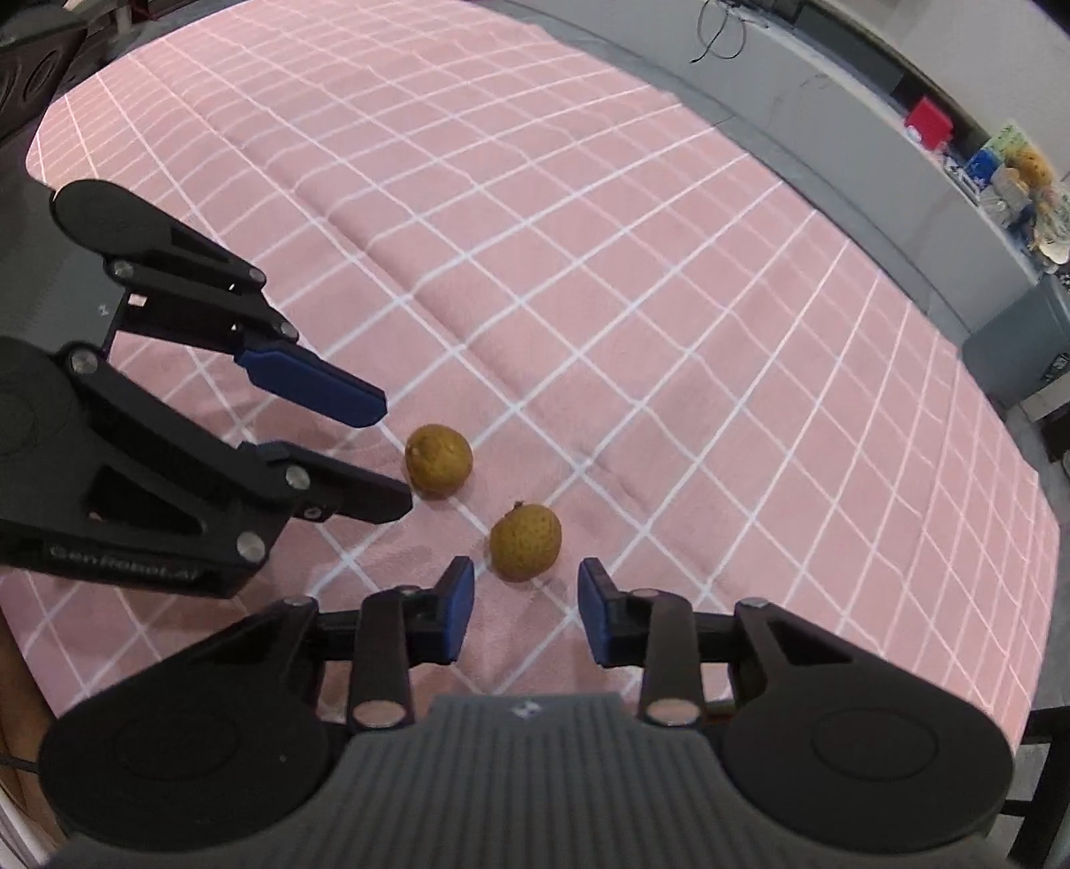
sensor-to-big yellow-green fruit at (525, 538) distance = 0.178 meters.
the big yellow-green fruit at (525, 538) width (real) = 0.026 meters.
